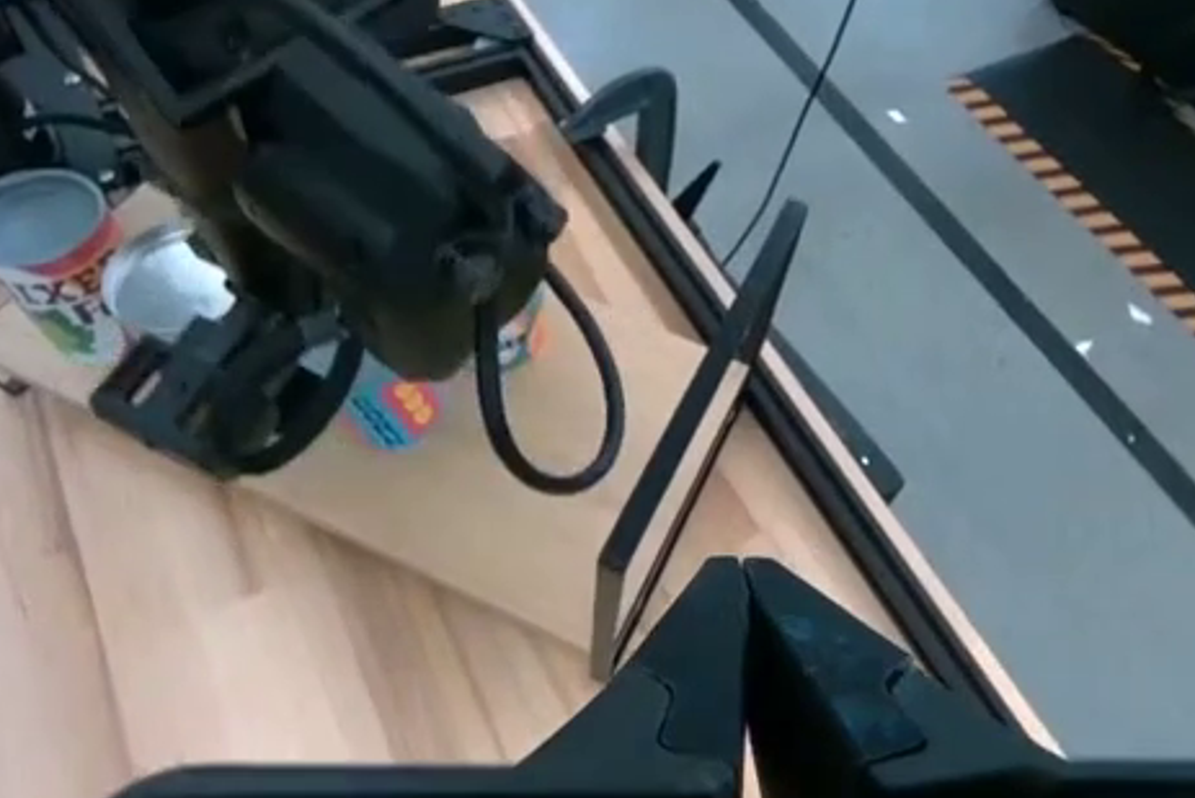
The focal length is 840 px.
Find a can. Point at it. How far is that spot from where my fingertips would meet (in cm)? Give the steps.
Where the fingertips would meet: at (751, 588), depth ≈ 10.9 cm
Can: at (37, 228), depth ≈ 41.3 cm
Ahead = object depth - fingertip depth = 41.3 - 10.9 = 30.4 cm
Right of the fingertips ≈ -32.4 cm
Down from the fingertips ≈ -12.6 cm
Total distance = sqrt(ahead^2 + right^2 + down^2) = sqrt(30.4^2 + (-32.4)^2 + (-12.6)^2) = 46.2 cm
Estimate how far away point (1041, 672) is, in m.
1.38
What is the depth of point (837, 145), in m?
1.98
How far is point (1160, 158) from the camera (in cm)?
203.9
